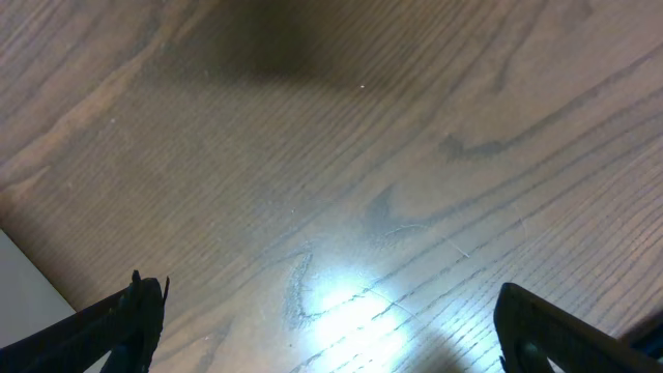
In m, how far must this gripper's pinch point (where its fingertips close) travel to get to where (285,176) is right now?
0.162

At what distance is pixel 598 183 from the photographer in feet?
0.784

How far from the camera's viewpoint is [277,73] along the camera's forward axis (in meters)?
0.241

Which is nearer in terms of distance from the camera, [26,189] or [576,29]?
[576,29]

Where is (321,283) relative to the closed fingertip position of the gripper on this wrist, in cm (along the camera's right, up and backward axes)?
(-0.5, -4.0, -16.0)

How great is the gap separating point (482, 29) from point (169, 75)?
0.738 feet

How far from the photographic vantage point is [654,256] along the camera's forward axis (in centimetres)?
24.3

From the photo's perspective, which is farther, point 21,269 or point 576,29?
point 21,269

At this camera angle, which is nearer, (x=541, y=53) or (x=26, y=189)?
(x=541, y=53)

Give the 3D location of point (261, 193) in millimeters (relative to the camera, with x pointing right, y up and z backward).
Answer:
(-50, -6, -250)

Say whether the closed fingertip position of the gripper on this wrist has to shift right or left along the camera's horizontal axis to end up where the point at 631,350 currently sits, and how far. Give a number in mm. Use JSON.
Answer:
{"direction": "right", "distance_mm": 55}

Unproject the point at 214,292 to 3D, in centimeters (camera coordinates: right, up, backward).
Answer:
(-8.8, -8.3, -26.0)

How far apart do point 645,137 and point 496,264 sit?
0.445ft

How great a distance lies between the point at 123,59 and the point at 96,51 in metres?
0.021

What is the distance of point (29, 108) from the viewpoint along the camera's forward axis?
0.827 feet

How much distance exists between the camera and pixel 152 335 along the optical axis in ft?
0.296

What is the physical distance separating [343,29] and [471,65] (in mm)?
94

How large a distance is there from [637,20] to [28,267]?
1.561 feet

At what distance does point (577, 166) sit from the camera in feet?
0.781

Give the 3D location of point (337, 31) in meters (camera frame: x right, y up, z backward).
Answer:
(0.006, 0.108, -0.236)

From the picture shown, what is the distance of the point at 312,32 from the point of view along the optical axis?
23.7 cm

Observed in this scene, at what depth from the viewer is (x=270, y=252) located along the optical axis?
0.254m

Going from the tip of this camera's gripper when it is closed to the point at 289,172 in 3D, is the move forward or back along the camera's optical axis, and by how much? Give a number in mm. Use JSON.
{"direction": "forward", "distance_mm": 153}

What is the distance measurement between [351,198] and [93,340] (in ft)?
0.630

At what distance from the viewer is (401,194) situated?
0.246 metres
